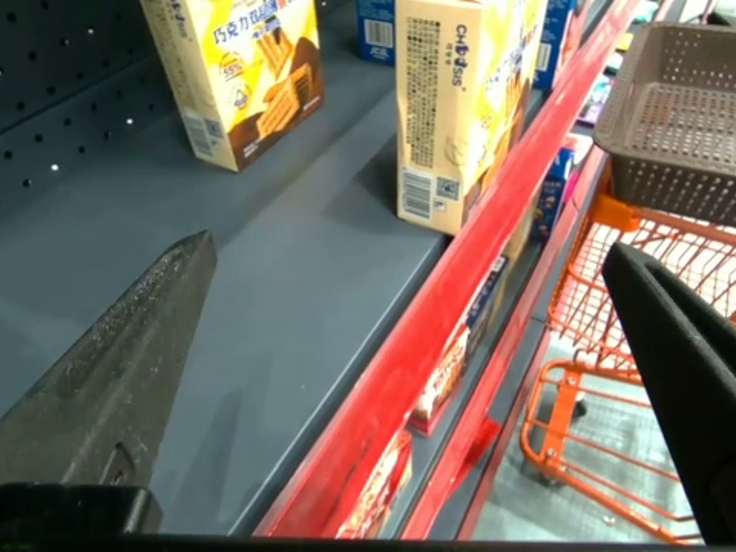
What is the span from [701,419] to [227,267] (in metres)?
0.276

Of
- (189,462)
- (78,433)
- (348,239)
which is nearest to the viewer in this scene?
(78,433)

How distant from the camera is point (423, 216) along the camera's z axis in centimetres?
34.2

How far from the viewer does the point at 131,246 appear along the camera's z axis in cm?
33.5

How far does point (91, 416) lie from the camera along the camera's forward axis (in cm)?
7.4

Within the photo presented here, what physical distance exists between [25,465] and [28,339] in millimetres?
276

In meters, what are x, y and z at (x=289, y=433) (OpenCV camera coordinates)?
(-0.038, 0.076, 0.242)

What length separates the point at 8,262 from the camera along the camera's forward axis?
0.332 m

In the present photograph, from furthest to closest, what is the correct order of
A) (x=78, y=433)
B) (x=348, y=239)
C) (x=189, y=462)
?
(x=348, y=239) → (x=189, y=462) → (x=78, y=433)

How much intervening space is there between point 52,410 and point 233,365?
201 mm

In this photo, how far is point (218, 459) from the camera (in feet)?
0.773

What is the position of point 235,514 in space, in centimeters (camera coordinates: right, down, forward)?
(-5.8, 10.4, 21.8)

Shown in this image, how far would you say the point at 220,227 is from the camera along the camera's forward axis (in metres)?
0.345

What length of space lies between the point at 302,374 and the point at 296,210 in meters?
0.133

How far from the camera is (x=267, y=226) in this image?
0.343 metres

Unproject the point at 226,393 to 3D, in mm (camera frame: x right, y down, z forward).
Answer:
(-73, 61, 260)

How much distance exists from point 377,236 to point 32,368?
216mm

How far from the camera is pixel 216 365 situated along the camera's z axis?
271 mm

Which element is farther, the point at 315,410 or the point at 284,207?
the point at 284,207

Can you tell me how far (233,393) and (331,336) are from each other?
0.060m

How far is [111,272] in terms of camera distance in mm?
321

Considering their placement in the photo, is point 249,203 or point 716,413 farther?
point 249,203

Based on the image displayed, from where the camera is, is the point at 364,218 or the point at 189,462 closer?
the point at 189,462
